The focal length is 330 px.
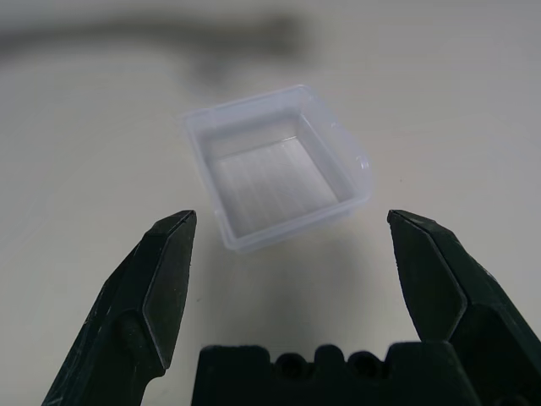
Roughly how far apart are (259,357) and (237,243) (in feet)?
0.518

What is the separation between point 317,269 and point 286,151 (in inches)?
4.26

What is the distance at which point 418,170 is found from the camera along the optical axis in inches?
10.43

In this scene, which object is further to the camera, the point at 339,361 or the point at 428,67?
the point at 428,67

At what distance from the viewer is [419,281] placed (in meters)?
0.100

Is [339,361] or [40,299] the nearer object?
[339,361]

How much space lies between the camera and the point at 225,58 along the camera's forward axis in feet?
1.259

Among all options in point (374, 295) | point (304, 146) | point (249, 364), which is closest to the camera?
point (249, 364)

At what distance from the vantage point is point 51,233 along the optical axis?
236 millimetres

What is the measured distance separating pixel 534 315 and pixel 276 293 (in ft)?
0.493

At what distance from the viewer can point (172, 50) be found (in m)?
0.403

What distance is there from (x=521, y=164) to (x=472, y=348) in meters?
0.254

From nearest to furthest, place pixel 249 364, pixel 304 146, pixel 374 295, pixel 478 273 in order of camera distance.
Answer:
pixel 249 364
pixel 478 273
pixel 374 295
pixel 304 146

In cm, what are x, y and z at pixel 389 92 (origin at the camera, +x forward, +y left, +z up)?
(33.4, -12.7, 11.2)

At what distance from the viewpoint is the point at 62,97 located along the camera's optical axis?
34.7 centimetres

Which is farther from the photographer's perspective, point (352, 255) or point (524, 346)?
point (352, 255)

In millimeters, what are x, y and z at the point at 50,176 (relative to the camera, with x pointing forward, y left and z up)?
(273, 176, 22)

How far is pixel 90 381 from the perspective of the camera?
0.060 metres

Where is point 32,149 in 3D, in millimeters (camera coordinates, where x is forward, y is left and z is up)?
(295, 207, 48)

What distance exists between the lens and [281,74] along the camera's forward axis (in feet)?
1.178

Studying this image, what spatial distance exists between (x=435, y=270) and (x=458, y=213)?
174 mm

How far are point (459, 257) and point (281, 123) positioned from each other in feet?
0.729

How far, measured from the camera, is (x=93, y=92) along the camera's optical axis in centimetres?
35.2
